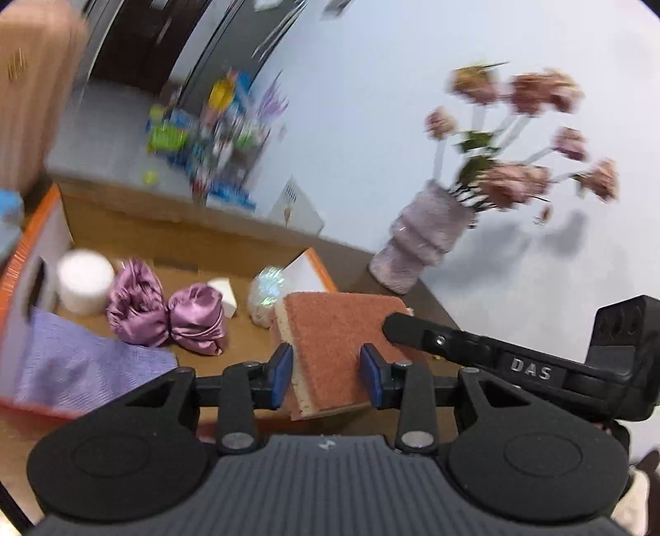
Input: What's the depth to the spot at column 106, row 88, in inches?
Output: 106.1 inches
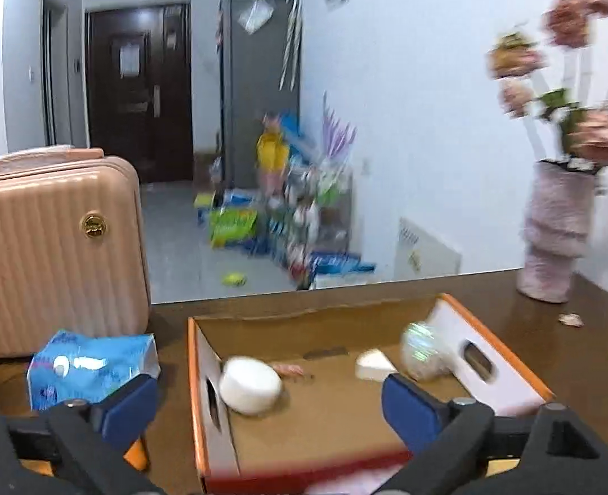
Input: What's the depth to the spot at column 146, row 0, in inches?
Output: 147.0 inches
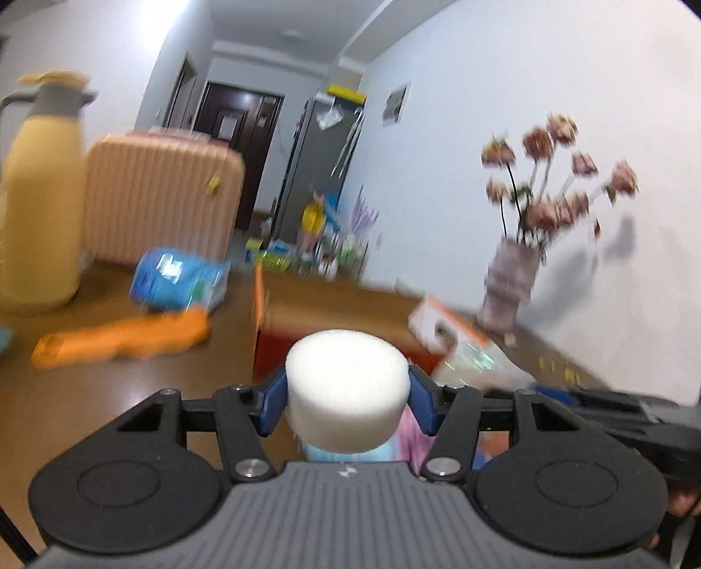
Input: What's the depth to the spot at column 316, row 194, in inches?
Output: 110.3 inches
